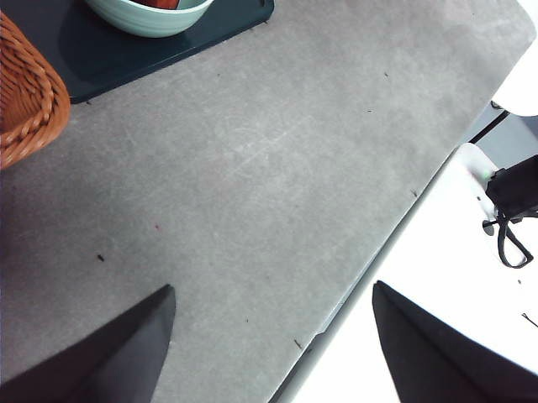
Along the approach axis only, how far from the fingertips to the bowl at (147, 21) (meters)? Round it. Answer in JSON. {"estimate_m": 0.21}
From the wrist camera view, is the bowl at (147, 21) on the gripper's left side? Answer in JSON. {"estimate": true}
